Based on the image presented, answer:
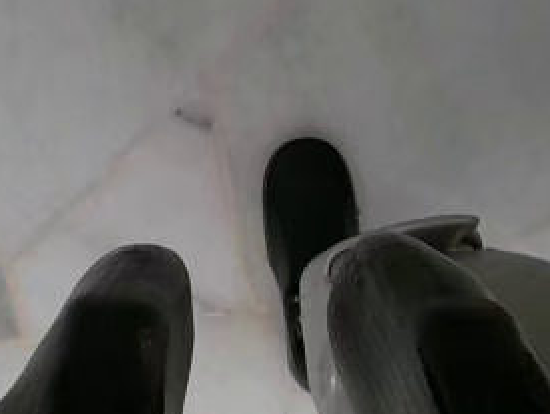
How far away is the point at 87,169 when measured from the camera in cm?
64.3

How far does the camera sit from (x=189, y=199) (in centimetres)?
64.3

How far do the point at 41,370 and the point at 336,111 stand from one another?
577mm

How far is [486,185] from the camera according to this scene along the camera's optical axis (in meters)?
0.640

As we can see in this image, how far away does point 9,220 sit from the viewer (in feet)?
2.123

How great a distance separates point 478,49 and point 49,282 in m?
0.380

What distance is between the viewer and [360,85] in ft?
2.083

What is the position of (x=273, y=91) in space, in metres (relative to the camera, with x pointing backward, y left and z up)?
(-0.636, 0.002, 0.089)

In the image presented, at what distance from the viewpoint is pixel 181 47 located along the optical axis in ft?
2.084

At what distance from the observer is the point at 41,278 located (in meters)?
0.649

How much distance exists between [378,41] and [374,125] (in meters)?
0.064

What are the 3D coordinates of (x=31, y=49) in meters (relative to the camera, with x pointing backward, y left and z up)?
(-0.637, 0.194, 0.125)

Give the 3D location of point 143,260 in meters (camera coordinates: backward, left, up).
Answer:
(-0.090, 0.015, -0.006)

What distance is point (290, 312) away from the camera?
0.642 metres

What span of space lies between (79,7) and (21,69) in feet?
0.222

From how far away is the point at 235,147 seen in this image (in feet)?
2.100
